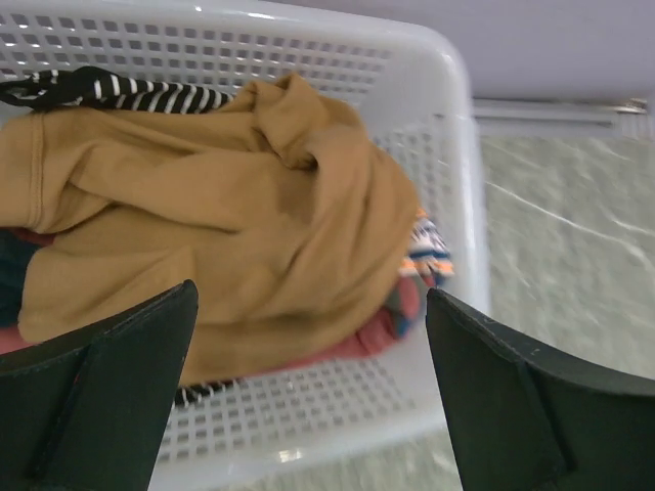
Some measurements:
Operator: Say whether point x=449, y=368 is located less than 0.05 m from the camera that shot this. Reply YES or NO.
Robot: NO
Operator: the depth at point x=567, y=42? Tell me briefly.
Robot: Roughly 0.341 m.
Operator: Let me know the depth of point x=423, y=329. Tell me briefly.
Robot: Approximately 0.299 m.
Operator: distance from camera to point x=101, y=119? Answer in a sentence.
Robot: That's 0.244 m.
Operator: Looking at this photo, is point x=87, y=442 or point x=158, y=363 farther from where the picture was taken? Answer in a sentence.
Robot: Point x=158, y=363, it's more distant.
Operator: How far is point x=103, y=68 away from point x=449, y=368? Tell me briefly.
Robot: Estimated: 0.262 m.
